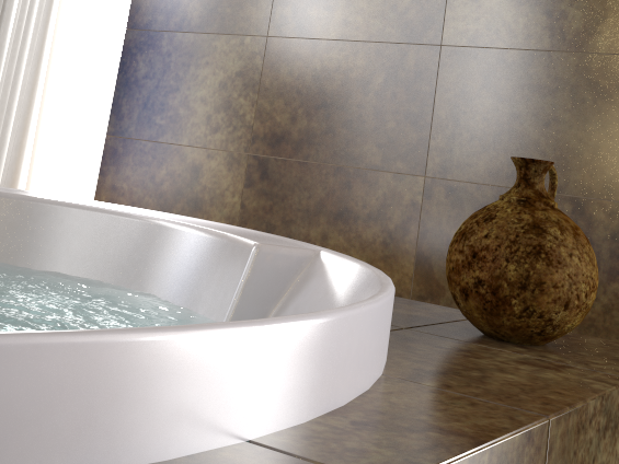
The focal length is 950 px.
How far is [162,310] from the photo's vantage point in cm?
166

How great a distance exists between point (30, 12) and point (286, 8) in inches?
42.2

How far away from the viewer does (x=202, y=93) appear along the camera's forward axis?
297 cm

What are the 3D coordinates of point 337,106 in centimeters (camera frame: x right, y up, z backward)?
(8, 35, -270)

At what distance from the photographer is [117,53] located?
160 inches

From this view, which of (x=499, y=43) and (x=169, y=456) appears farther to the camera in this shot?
(x=499, y=43)

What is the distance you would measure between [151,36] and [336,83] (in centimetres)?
75

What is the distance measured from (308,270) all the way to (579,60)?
3.66 ft

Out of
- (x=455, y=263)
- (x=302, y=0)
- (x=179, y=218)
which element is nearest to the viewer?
(x=455, y=263)

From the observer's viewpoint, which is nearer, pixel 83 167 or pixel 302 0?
pixel 302 0

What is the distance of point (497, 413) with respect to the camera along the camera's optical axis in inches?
38.7

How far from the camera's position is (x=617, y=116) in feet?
7.44

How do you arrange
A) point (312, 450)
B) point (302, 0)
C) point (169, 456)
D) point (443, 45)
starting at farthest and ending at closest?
point (302, 0) > point (443, 45) > point (312, 450) > point (169, 456)

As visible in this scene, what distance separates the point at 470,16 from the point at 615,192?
0.60m

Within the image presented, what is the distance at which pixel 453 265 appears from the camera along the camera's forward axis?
1452mm

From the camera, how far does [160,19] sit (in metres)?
3.08

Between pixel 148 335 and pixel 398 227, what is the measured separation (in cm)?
194

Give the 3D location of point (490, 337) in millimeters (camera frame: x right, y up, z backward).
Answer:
(269, -152, -1469)

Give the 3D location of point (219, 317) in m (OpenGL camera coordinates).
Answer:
(-0.14, -0.13, -1.59)

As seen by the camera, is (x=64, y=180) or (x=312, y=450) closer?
(x=312, y=450)

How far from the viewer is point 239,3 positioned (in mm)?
2906

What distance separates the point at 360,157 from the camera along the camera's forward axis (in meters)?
2.66

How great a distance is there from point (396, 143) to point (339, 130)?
19 cm
